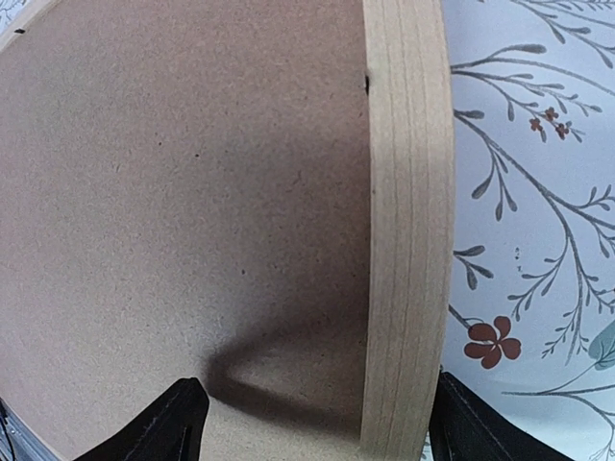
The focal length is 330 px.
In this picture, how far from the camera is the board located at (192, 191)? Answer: Roughly 10.1 centimeters
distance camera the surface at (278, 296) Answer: Roughly 9.8 centimeters
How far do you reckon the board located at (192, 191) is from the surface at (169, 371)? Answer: Roughly 7.0 centimeters
